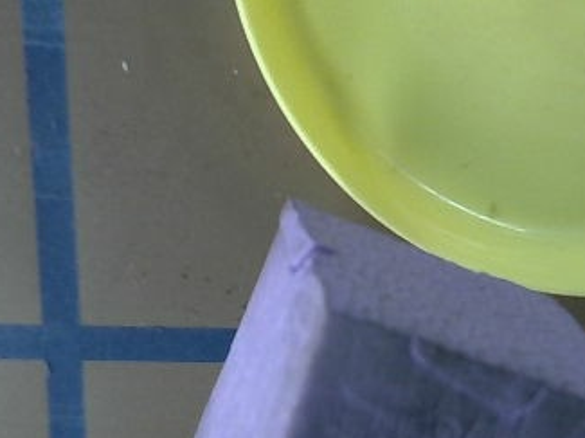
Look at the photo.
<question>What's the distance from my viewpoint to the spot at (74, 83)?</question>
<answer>21.1 centimeters</answer>
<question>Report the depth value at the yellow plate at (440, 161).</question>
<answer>21.3 centimeters</answer>
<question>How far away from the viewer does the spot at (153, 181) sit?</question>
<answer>21.7 centimeters</answer>
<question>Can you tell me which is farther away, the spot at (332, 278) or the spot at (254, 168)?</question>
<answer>The spot at (254, 168)</answer>
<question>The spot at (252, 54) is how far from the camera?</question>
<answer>21.2 centimeters</answer>
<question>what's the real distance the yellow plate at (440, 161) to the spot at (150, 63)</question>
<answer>7.7 centimeters</answer>
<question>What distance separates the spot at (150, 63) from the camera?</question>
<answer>21.1 centimeters</answer>
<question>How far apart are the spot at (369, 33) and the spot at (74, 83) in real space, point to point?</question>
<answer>7.4 centimeters</answer>
